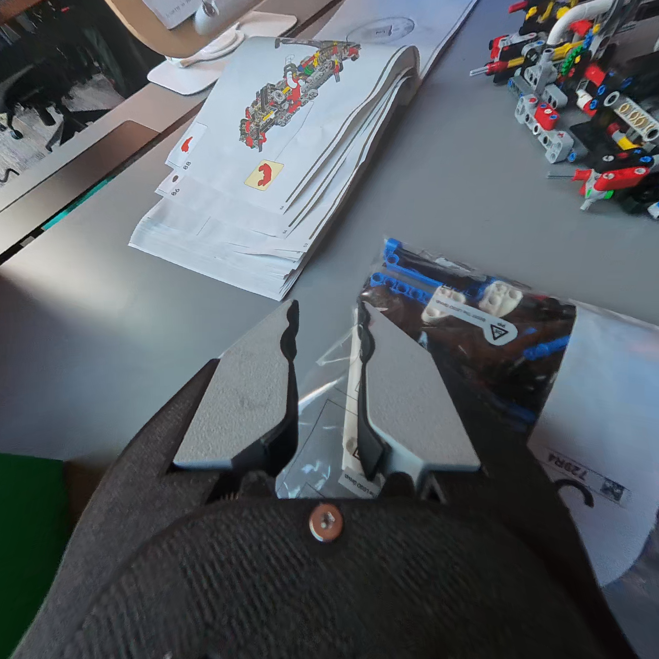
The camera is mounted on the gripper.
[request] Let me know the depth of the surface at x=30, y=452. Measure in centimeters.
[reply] approximately 19.5 centimeters
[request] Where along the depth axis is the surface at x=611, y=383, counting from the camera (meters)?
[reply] approximately 0.110 meters
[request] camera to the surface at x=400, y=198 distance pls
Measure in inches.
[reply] approximately 9.1 inches
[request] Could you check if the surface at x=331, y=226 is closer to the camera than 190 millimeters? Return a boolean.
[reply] false
